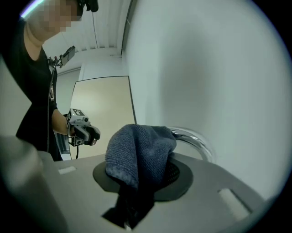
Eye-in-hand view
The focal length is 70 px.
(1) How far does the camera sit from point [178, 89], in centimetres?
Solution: 22.0
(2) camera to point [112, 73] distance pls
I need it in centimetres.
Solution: 129.6
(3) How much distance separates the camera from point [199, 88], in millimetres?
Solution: 148
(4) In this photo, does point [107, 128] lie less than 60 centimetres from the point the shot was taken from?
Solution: No.
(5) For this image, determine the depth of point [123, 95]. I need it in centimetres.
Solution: 95.1
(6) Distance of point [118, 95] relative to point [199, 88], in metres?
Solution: 0.971
